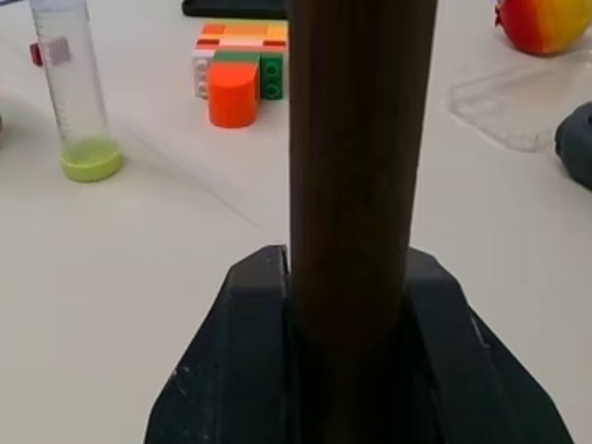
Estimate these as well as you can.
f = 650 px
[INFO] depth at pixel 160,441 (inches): 2.4
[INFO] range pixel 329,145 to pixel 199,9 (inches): 22.5
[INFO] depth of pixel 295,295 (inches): 2.8
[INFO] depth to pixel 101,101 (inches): 14.4
